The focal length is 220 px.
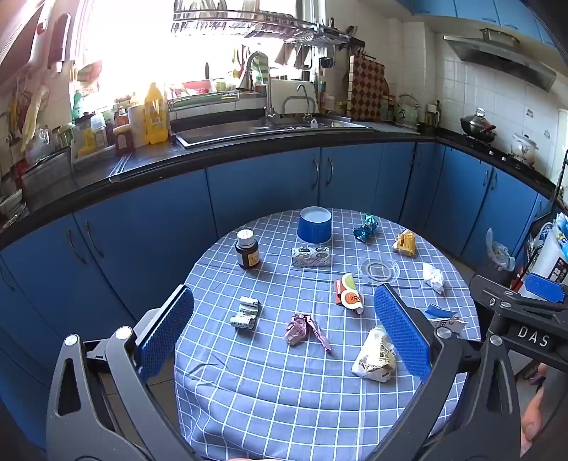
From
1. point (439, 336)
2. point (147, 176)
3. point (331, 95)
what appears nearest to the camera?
point (439, 336)

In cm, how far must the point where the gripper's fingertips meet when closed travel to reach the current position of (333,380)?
21.1

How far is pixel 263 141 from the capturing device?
569 millimetres

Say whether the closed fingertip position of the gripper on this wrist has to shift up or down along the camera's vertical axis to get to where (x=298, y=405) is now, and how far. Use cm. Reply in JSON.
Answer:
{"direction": "down", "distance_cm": 18.8}

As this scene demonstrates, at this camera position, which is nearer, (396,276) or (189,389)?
(189,389)

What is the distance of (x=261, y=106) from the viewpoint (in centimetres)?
102.2

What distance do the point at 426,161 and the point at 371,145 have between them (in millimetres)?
683

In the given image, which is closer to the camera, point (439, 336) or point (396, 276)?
point (439, 336)

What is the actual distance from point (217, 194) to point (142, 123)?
478 millimetres

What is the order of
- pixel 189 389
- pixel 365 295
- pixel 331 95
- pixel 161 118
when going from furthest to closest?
pixel 331 95, pixel 161 118, pixel 365 295, pixel 189 389

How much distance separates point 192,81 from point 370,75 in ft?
3.437

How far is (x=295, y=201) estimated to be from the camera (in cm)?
73.0

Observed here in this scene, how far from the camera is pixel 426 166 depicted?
3.913 ft

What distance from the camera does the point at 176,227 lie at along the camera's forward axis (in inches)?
21.18

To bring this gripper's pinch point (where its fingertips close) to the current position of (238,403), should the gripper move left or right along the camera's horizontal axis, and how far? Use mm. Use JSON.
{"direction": "left", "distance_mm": 56}

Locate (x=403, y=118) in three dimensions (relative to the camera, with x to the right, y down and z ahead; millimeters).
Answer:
(910, -828, 1323)

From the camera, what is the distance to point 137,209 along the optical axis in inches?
17.88

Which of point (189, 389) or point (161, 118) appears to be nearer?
point (189, 389)

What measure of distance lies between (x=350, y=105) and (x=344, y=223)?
38.21 inches

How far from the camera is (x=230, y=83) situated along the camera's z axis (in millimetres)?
881

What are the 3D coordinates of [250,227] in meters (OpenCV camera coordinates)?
(-0.080, -0.002, 0.540)

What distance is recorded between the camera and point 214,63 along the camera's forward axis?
81.6cm

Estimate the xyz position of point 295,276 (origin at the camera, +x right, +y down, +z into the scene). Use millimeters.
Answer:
(23, 89, 406)

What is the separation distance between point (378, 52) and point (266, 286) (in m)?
1.826

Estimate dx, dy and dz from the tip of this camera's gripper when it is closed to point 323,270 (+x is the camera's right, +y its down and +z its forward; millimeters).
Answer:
(80, 46, 286)

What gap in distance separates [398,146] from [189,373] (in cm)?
115.0

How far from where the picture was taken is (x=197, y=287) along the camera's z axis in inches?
14.79
